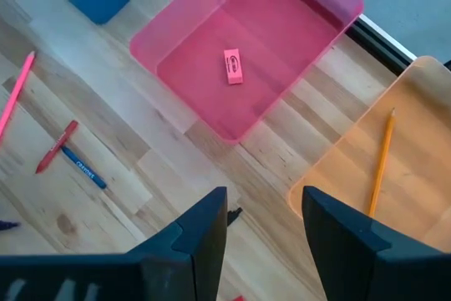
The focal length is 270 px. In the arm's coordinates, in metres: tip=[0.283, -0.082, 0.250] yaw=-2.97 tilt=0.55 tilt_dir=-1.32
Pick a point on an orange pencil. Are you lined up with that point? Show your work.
Orange pencil: at (382, 163)
Where the gripper would land: (259, 201)
Gap right in the picture ≈ 0.167 m
Gap up in the picture ≈ 0.051 m
Picture right, in the arm's axes = (cos(yaw), sin(yaw)) = (cos(-2.97), sin(-2.97)) = (-0.985, -0.171)
Picture up, in the arm's axes = (-sin(yaw), cos(yaw)) = (0.171, -0.985)
Move = gap right · picture right + gap up · picture up = 0.167 · (-0.985, -0.171) + 0.051 · (0.171, -0.985) = (-0.156, -0.079) m
Target = tip + move = (0.283, -0.082) + (-0.156, -0.079) = (0.127, -0.161) m
Length of the move = √((-0.156)² + (-0.079)²) = 0.175 m
Lined up (within 0.02 m)? 0.175 ≥ 0.02, so no
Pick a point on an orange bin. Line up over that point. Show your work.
Orange bin: at (404, 159)
Where the gripper would land: (259, 201)
Gap right in the picture ≈ 0.202 m
Gap up in the picture ≈ 0.058 m
Picture right, in the arm's axes = (cos(yaw), sin(yaw)) = (cos(-2.97), sin(-2.97)) = (-0.985, -0.171)
Picture up, in the arm's axes = (-sin(yaw), cos(yaw)) = (0.171, -0.985)
Move = gap right · picture right + gap up · picture up = 0.202 · (-0.985, -0.171) + 0.058 · (0.171, -0.985) = (-0.189, -0.092) m
Target = tip + move = (0.283, -0.082) + (-0.189, -0.092) = (0.094, -0.174) m
Length of the move = √((-0.189)² + (-0.092)²) = 0.210 m
Lined up before the move (within 0.02 m)? 0.210 ≥ 0.02, so no
